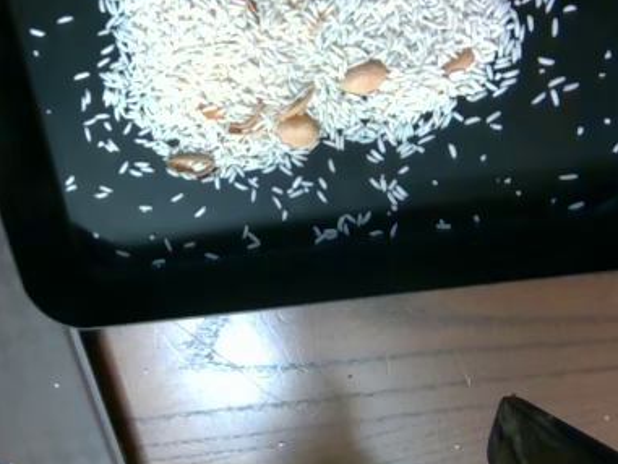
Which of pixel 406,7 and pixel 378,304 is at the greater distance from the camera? I'd go with pixel 378,304.
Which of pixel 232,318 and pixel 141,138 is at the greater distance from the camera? I'd go with pixel 232,318.
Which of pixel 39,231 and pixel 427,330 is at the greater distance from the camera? I'd go with pixel 427,330.
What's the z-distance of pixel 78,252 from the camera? It's 0.241 meters away.
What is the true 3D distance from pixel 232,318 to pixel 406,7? I'd say 0.158 meters.
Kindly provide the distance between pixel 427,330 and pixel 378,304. Roughly 0.028 meters in a straight line.
